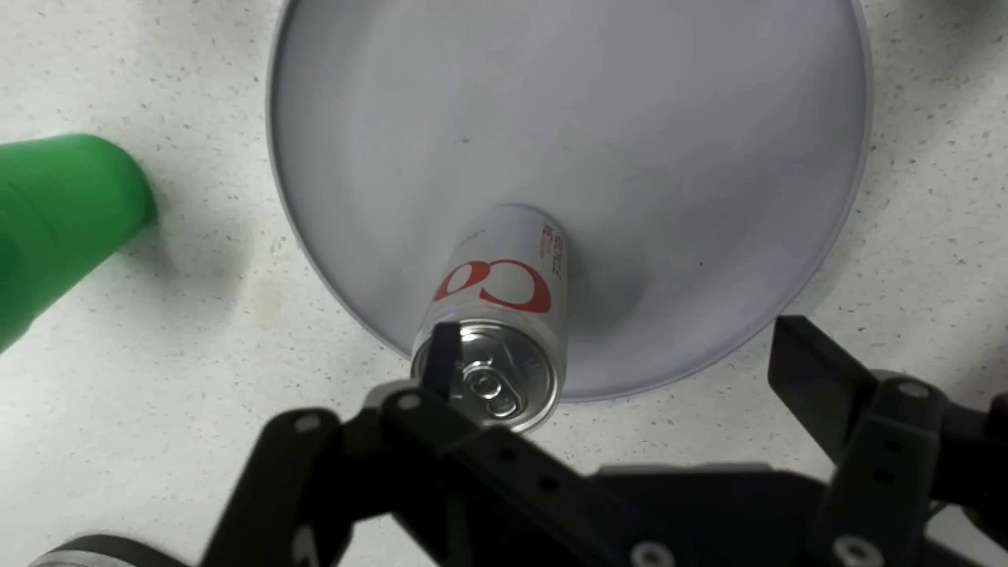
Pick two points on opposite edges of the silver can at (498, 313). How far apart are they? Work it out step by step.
True size: about 5.1 cm
Edge pixels: (437, 289), (566, 340)
Size in pixels = sqrt((566 - 437)^2 + (340 - 289)^2) = 139 px
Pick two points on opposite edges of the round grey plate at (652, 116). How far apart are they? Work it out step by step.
True size: about 26.3 cm
Edge pixels: (284, 200), (852, 200)
Size in pixels = 852 - 284 = 568 px
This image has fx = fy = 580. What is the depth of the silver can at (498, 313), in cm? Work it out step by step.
Distance = focal length * true size / size in pixels = 580 * 5.1 / 139 = 21.3 cm
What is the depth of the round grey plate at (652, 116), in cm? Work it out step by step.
Distance = focal length * true size / size in pixels = 580 * 26.3 / 568 = 26.9 cm
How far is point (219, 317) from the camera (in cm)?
32.5
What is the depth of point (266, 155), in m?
0.28
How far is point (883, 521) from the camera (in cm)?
7.6
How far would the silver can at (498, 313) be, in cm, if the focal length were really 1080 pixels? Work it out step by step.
Distance = focal length * true size / size in pixels = 1080 * 5.1 / 139 = 39.6 cm
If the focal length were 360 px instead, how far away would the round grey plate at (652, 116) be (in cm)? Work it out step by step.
Distance = focal length * true size / size in pixels = 360 * 26.3 / 568 = 16.7 cm
